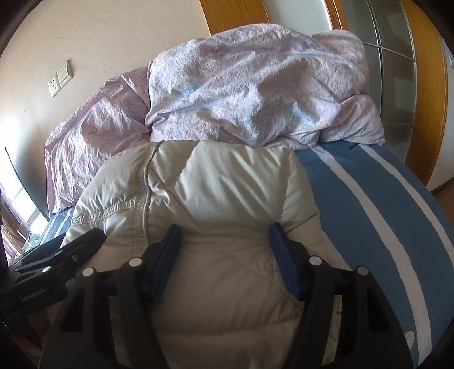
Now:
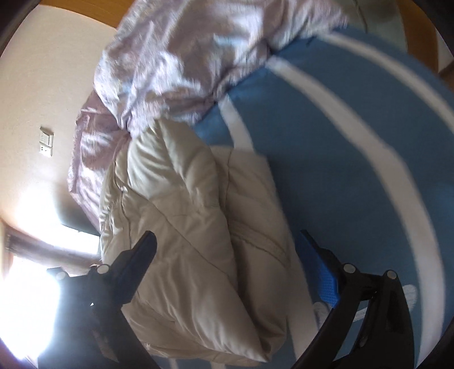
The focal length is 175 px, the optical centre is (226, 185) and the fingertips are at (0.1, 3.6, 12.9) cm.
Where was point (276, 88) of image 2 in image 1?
[323, 174]
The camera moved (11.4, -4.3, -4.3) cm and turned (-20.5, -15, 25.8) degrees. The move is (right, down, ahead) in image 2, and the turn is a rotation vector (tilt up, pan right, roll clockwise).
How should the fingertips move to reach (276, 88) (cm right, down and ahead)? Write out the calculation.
Match in image 1: (323, 174)
Lens distortion: too large to triangulate
Estimated depth ≈ 23.7 cm
Right of the camera ≈ 8.0 cm
Down from the camera ≈ -15.3 cm
Offset = (right, down, depth) - fingertips = (8.0, -15.3, 23.7) - (0.1, 3.6, 12.9) = (7.9, -18.9, 10.8) cm
Would the fingertips close on that exact spot? no
